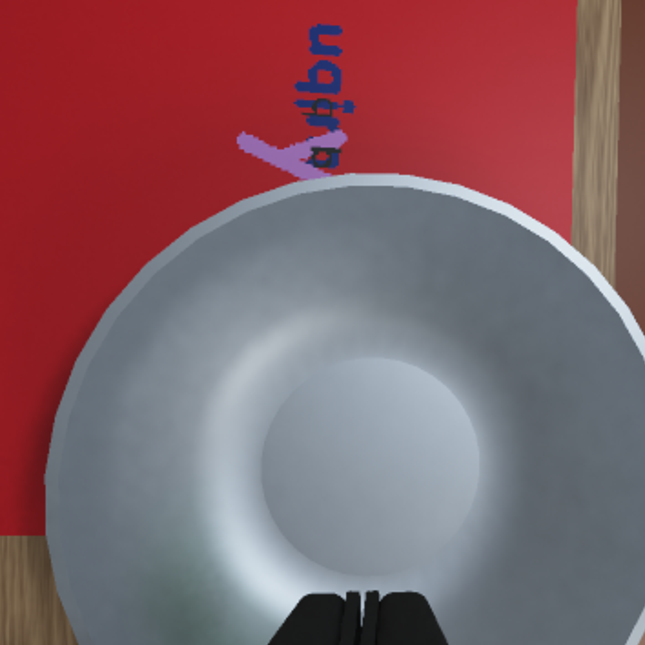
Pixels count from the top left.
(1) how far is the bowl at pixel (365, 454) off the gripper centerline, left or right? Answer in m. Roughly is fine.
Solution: Left by 0.01 m.
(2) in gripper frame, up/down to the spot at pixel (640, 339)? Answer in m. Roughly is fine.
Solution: Up by 0.01 m.
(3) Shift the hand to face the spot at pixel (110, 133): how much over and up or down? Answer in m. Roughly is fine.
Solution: Left by 0.08 m, then up by 0.06 m.
